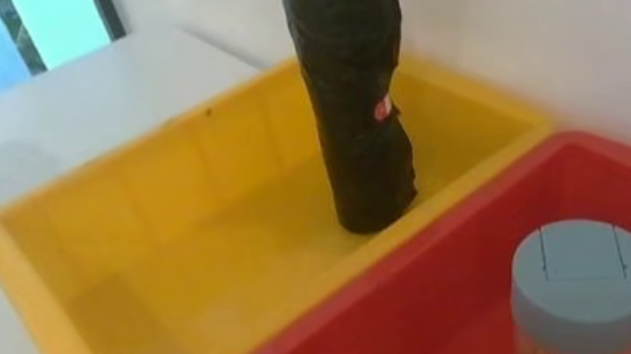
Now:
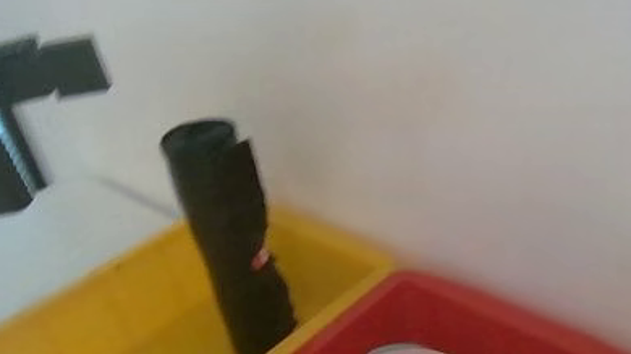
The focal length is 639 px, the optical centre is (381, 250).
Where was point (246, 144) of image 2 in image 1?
out of view
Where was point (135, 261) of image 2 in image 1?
[228, 107]
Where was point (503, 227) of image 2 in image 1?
out of view
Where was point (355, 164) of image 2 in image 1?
out of view
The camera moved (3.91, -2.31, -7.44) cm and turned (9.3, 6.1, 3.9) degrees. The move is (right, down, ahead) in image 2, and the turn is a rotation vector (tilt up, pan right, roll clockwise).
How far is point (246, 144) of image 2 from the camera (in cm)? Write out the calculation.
In image 1: out of view, so can't triangulate
Depth by eye ≈ 34.2 cm
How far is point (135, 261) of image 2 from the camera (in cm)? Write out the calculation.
In image 1: (228, 107)
Lens distortion: small
Without the rotation = (228, 107) rotated by (-9.3, -6.1, -3.9) degrees = (152, 223)
Disparity in y = 223 − 261 = -38 px
Pixels from centre = 223 − 250 = -27 px
Depth = (focal length × move down − pixels from centre × move ahead) ÷ disparity = (639 × (-2.31) − (-27) × (-7.44)) ÷ (-38) = (-1476.09 − 200.88) ÷ (-38) = -1676.97 ÷ (-38) = 44.1 cm
